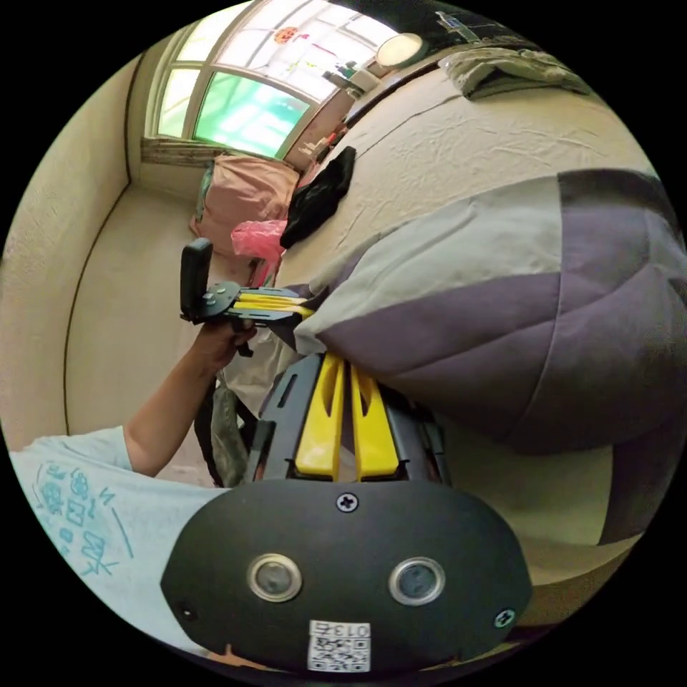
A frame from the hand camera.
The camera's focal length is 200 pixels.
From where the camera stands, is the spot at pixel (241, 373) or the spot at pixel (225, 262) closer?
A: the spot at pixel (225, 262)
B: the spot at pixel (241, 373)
B

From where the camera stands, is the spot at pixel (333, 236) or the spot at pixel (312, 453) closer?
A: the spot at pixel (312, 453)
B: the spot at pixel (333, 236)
A

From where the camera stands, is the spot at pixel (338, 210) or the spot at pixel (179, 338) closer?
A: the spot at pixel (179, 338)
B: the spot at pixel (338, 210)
B

